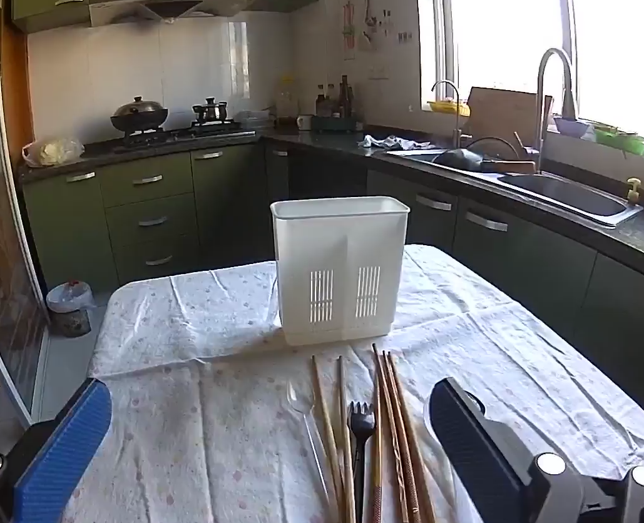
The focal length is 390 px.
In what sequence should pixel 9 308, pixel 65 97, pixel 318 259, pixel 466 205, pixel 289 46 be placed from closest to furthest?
pixel 318 259, pixel 466 205, pixel 9 308, pixel 65 97, pixel 289 46

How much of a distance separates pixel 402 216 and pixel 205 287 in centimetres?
32.7

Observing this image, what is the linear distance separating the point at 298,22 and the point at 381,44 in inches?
32.31

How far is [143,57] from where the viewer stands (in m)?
1.925

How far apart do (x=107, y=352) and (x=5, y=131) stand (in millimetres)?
1602

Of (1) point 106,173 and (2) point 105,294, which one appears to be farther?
(2) point 105,294

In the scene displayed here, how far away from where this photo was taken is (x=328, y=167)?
1473 millimetres

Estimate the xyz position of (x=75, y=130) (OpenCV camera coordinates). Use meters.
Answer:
(-1.440, -0.811, 1.863)

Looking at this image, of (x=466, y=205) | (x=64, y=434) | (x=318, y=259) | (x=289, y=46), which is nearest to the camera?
(x=64, y=434)

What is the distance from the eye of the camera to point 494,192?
0.836 m

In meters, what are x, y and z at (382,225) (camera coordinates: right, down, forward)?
(0.064, -0.037, 0.398)

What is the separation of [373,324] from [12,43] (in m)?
2.271

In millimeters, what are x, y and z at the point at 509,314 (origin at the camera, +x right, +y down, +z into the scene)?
(273, 72, 506)

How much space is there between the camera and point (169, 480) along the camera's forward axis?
0.853 ft

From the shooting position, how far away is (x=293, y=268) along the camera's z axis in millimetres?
400

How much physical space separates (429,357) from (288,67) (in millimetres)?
2509

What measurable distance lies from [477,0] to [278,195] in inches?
55.46

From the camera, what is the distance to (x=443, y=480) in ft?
0.891

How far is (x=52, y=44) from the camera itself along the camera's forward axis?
158.8 cm

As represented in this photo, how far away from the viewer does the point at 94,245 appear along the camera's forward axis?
1.697 m

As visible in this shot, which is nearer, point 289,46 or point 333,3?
point 333,3

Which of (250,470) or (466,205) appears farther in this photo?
(466,205)

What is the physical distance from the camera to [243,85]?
2324mm
